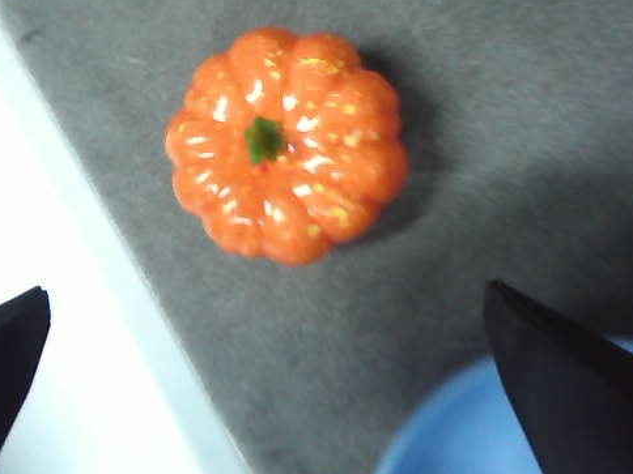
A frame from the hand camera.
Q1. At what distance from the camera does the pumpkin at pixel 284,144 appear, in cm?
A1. About 18.9 centimeters.

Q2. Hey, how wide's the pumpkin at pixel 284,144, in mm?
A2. 80 millimeters or so.

